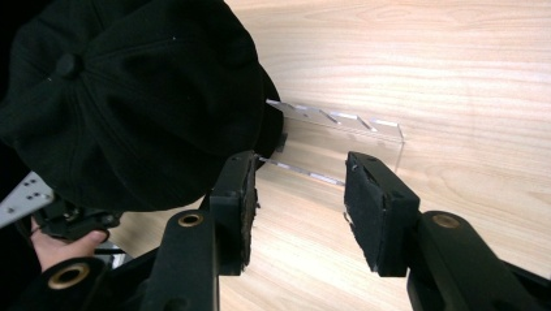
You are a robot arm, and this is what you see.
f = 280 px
cap position in the image: 130,98
